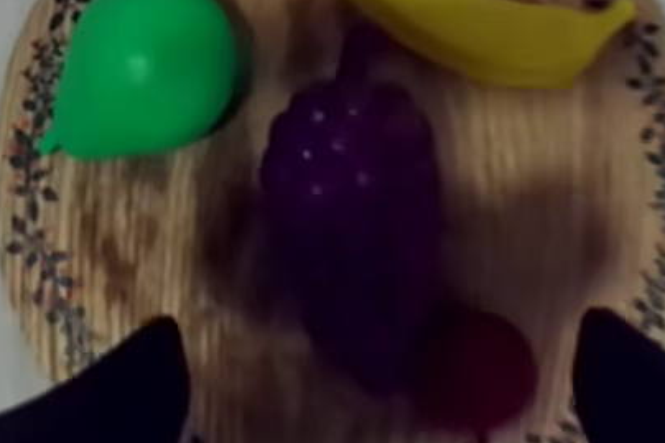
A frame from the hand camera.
required jaw opening for the small red fruit at <478, 368> = 4.2 centimeters
measured distance the banana at <461, 0> to the small red fruit at <478, 368> = 13.0 centimeters
the banana at <461, 0> depth estimate = 22.4 centimeters
